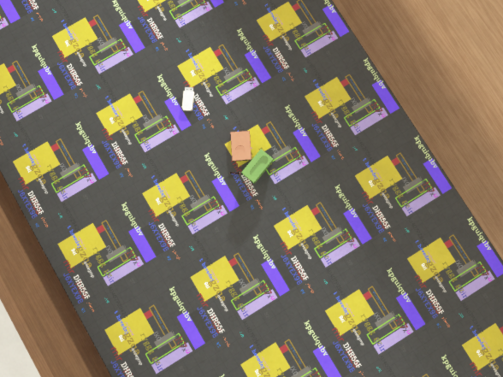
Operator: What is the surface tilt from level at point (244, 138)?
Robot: Approx. 0 deg
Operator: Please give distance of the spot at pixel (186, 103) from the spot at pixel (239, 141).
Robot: Approx. 14 centimeters
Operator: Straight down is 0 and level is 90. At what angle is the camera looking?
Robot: Approx. 3 deg
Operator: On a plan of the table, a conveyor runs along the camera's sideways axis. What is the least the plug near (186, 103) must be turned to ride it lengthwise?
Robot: Approx. 86 deg
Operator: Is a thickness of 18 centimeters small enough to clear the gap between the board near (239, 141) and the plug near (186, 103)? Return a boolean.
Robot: False
